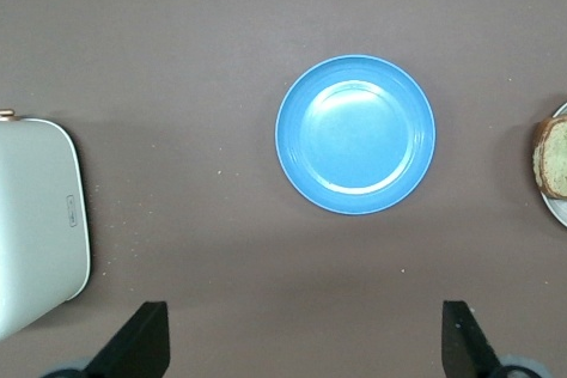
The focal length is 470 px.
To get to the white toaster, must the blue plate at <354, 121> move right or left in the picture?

Left.

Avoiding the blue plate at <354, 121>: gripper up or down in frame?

Down.

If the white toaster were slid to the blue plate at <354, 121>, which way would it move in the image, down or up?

Up.

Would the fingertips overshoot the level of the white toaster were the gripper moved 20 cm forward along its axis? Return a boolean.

False

